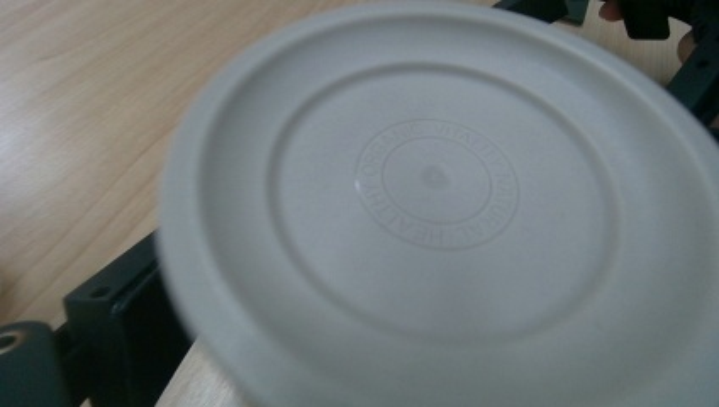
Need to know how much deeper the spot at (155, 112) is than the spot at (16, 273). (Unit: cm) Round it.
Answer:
5 cm.
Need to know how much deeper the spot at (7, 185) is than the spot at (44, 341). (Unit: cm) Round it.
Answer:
10 cm.
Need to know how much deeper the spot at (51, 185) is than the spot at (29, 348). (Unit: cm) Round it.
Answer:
10 cm.
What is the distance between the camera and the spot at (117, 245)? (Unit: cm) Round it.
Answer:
14 cm.
